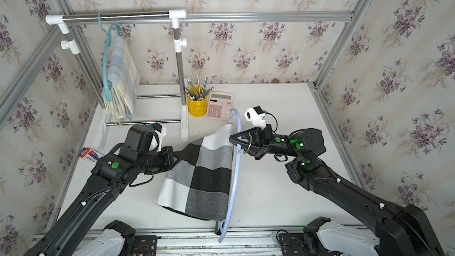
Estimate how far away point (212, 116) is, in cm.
108.6
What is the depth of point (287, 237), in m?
0.759
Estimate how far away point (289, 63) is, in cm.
119.2
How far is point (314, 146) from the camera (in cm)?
55.0
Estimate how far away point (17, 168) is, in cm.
72.1
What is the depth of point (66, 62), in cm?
94.3
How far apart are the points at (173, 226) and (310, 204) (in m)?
0.500
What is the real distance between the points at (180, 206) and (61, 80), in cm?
69.7
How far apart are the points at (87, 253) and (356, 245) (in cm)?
61.6
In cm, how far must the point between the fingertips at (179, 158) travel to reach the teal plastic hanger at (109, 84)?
34.5
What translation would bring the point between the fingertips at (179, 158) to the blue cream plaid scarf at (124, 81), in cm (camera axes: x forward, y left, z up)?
10.2, 21.7, 26.3
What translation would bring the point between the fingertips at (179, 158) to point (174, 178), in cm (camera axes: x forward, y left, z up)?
-5.0, 1.0, -4.8
